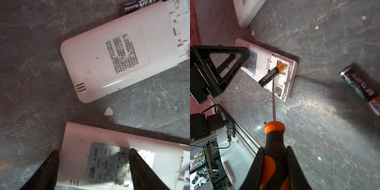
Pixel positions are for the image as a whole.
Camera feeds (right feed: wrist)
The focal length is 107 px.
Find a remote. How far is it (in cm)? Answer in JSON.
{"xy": [264, 57], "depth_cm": 15.8}
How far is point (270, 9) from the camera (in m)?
0.15
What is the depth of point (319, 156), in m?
0.14
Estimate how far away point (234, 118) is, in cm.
38.3
